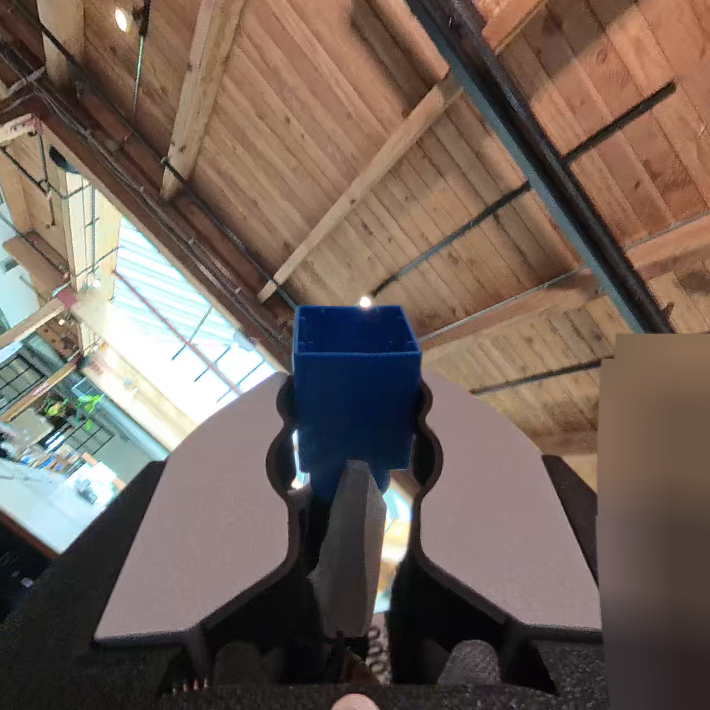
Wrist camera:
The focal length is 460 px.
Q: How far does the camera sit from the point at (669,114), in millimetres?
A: Its depth is about 2058 mm.
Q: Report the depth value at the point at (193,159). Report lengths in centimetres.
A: It's about 421.9 cm away.
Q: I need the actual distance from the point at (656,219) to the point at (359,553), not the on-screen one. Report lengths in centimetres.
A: Best guess: 275.6 cm.
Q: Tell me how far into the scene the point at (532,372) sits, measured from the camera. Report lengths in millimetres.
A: The point at (532,372) sits about 3433 mm away.
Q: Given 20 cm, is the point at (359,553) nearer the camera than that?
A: Yes
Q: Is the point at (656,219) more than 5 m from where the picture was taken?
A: No
